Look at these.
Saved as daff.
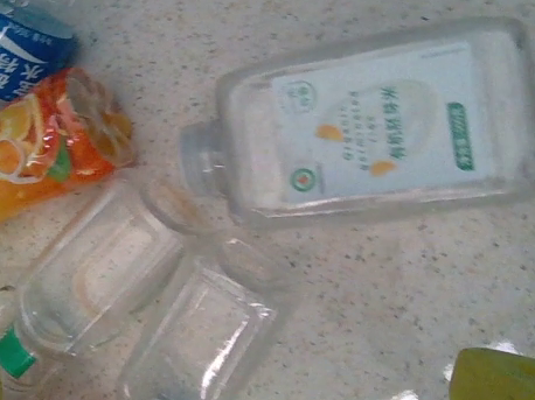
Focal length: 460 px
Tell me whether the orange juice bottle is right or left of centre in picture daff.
Left.

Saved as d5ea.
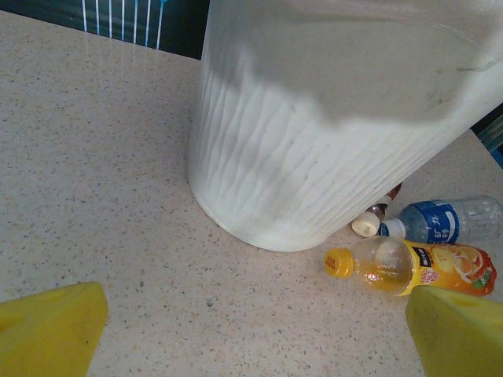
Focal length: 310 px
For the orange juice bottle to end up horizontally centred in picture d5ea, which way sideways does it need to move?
Left.

